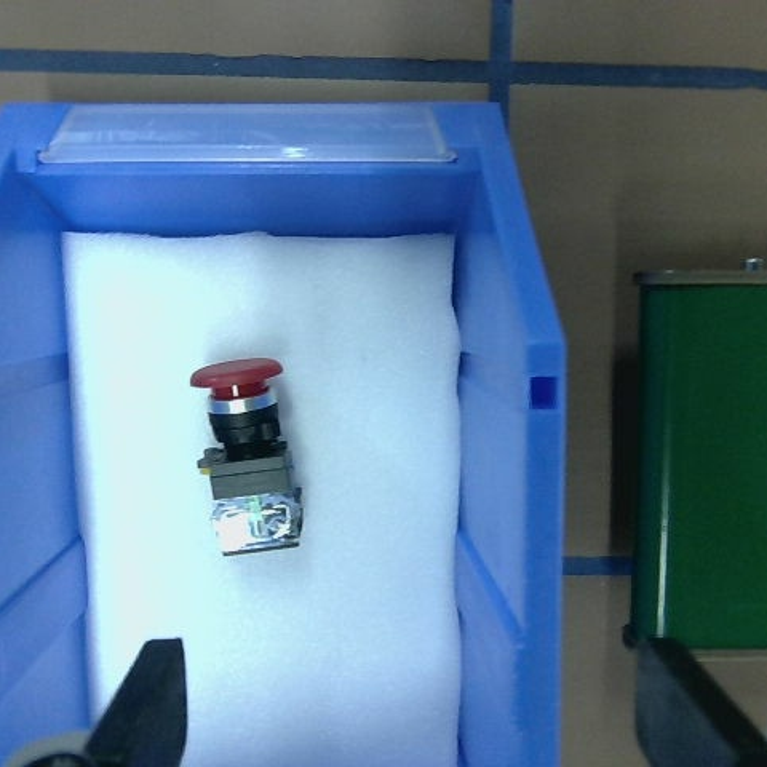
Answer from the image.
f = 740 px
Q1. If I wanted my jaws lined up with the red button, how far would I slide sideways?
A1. Probably 2.5 inches left.

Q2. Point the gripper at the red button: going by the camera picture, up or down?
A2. Up, toward the red button.

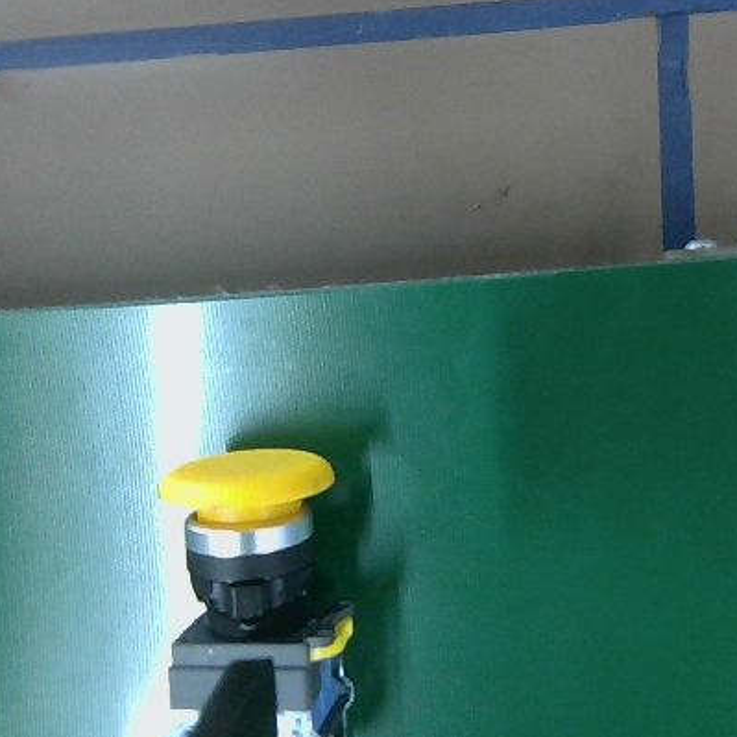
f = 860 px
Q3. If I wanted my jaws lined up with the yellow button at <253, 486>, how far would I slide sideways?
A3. Probably 2.4 inches left.

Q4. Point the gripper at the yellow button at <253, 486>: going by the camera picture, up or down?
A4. Up, toward the yellow button at <253, 486>.

